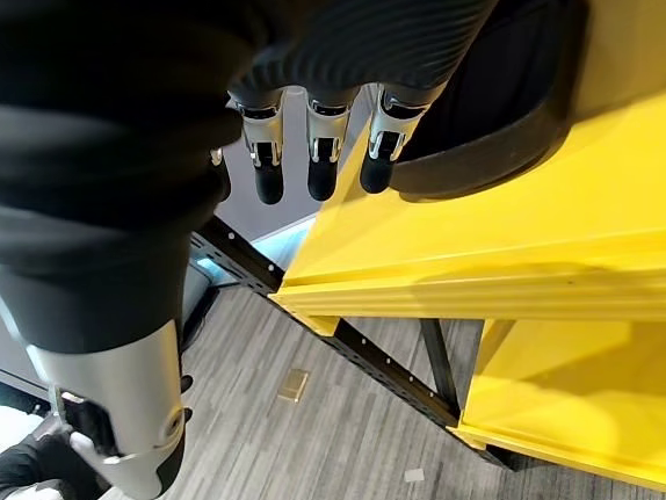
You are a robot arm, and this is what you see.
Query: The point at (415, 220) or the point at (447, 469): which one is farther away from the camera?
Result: Looks like the point at (447, 469).
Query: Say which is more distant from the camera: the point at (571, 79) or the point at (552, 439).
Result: The point at (552, 439), by depth.
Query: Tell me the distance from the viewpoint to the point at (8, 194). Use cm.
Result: It's 4.7 cm away.
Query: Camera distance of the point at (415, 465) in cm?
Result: 77.4 cm from the camera.
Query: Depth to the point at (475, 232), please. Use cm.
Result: Maybe 25.8 cm.
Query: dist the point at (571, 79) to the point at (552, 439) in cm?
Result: About 44.3 cm apart.
